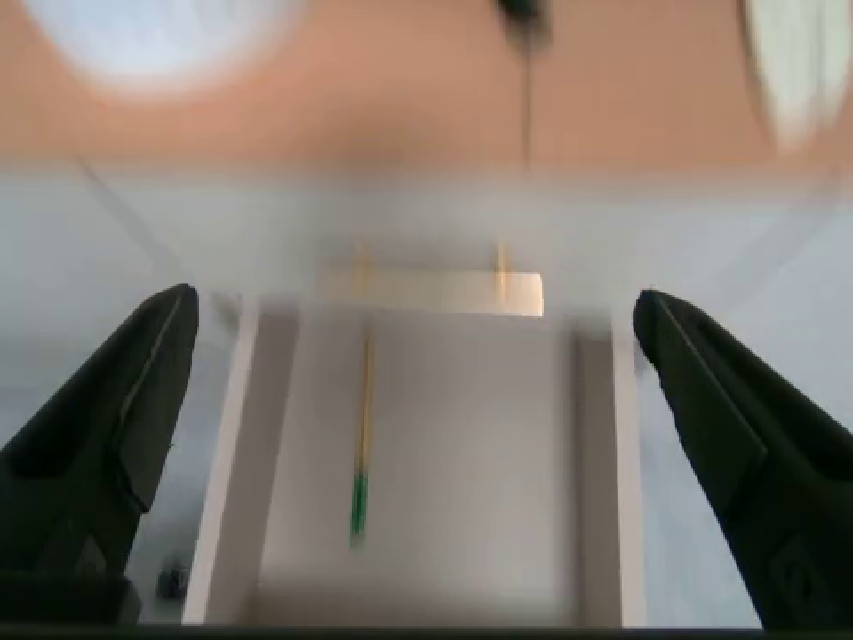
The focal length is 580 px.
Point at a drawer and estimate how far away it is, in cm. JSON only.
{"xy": [500, 544], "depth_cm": 57.8}
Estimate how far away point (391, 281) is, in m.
0.368
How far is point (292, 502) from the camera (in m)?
0.600
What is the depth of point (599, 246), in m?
0.312
